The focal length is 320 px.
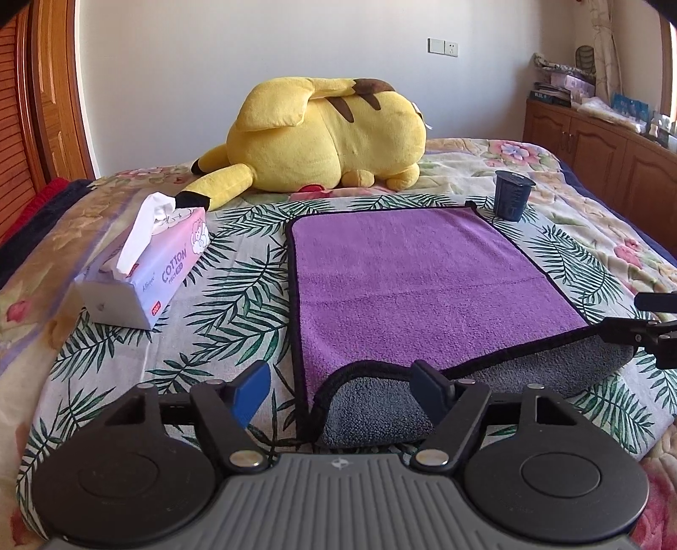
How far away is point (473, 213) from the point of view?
43.1cm

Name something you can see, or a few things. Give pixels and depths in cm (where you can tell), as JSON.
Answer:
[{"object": "purple towel", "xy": [419, 275], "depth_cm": 30.6}, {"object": "yellow plush toy", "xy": [322, 136], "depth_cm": 50.6}, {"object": "dark blue cup", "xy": [513, 195], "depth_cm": 40.7}, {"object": "pink tissue pack", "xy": [144, 271], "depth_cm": 23.3}, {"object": "wooden cabinet", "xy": [601, 144]}]

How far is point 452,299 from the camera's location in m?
0.279

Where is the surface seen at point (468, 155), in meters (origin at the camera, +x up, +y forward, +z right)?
(0.386, 0.774, 0.356)

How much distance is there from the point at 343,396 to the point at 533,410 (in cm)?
11.2

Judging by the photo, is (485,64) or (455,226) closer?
(455,226)

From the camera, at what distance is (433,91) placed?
134.1 cm

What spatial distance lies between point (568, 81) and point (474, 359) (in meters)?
1.809

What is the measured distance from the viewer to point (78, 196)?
1.699ft

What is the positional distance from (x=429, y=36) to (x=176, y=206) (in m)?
1.532

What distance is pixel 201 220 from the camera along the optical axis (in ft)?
1.088

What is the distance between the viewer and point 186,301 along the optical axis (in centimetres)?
28.2

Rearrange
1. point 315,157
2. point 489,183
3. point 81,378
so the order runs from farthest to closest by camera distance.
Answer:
point 489,183, point 315,157, point 81,378

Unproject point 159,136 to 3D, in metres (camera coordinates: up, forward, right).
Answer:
(0.806, 1.281, -0.938)

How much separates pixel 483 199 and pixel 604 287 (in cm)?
26.3

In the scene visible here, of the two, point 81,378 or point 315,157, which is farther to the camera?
point 315,157

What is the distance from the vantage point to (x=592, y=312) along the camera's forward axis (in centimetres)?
26.6

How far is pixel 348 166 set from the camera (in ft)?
1.795
